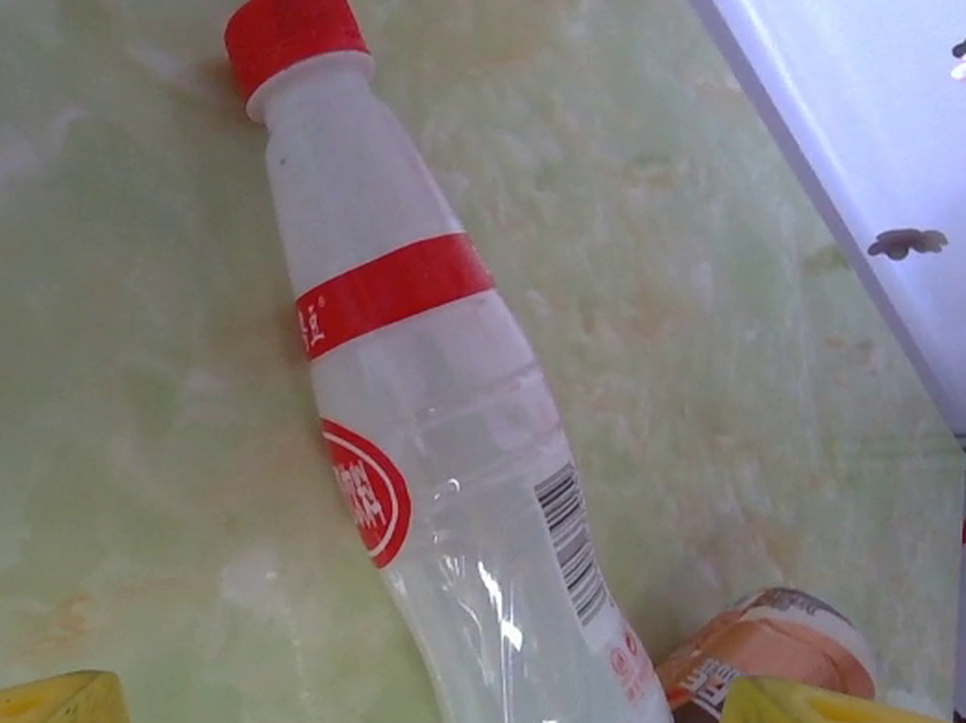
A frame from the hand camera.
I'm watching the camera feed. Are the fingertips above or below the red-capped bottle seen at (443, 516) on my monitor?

below

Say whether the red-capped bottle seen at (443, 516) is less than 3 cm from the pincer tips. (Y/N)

N

